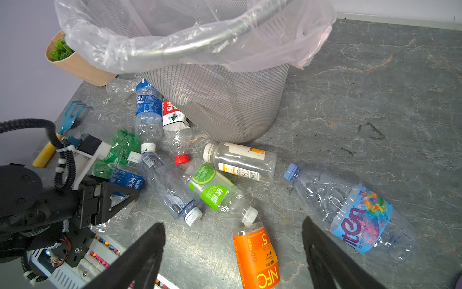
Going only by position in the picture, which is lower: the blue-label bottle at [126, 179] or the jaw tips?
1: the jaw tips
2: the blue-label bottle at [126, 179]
1
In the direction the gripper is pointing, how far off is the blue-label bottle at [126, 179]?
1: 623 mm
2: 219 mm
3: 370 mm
2
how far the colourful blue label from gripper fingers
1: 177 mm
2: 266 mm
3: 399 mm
2
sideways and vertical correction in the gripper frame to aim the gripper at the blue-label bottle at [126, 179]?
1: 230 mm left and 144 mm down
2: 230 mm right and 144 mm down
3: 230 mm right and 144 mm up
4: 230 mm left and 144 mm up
1
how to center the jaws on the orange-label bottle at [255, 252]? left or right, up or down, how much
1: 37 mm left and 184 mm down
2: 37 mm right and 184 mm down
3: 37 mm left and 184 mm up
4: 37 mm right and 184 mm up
2
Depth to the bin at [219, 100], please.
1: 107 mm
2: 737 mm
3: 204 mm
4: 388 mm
3
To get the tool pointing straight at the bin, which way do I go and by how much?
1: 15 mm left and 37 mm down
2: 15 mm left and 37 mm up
2
